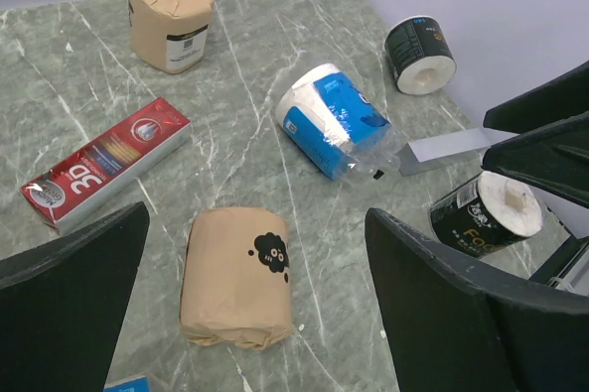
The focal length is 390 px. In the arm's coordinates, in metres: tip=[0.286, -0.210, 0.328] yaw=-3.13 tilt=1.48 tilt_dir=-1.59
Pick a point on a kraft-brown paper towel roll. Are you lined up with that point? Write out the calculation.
Kraft-brown paper towel roll: pixel (236, 280)
Going straight down, the gripper lands at: (173, 347)
Gap right in the picture ~ 0.041 m
Gap up in the picture ~ 0.045 m
Picture right, in the arm's axes = (cos(yaw), sin(yaw)) = (cos(-3.13), sin(-3.13)) = (-1.000, -0.012)
Picture up, in the arm's axes = (-sin(yaw), cos(yaw)) = (0.012, -1.000)
Move = gap right * picture right + gap up * picture up = 0.041 * (-1.000, -0.012) + 0.045 * (0.012, -1.000) = (-0.040, -0.045) m
Goal = tip + move = (0.286, -0.210) + (-0.040, -0.045) = (0.246, -0.255) m
Distance to move = sqrt((-0.040)**2 + (-0.045)**2) = 0.060 m
Lined up (within 0.02 m)? 0.060 >= 0.02, so no
